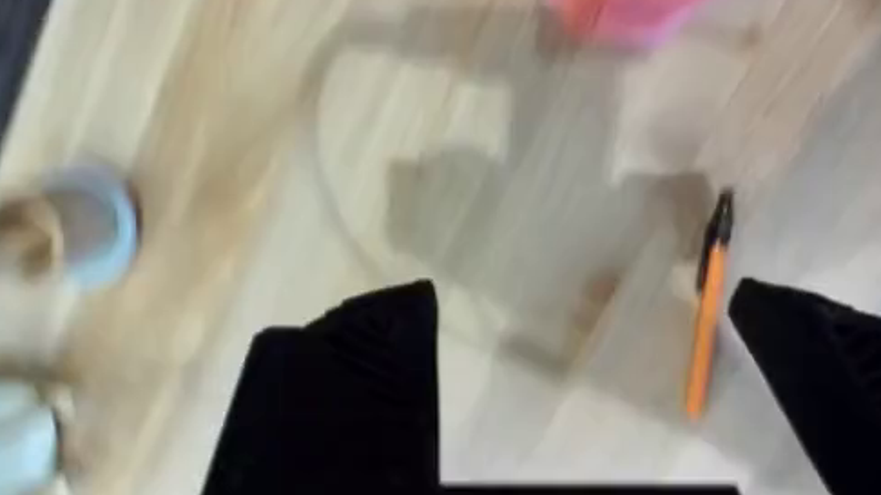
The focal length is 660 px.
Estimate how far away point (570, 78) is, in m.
0.394
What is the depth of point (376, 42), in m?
0.405
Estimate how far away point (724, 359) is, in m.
0.413
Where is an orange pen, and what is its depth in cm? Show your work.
Location: (716, 242)
Edge pixels: (690, 415), (724, 191)
Span in pixels = sqrt((724 - 690)**2 + (415 - 191)**2) = 227 px
True span ~ 14.1 cm
Distance from the camera = focal length * true span / span in pixels = 660 * 14.1 / 227 = 41.0 cm
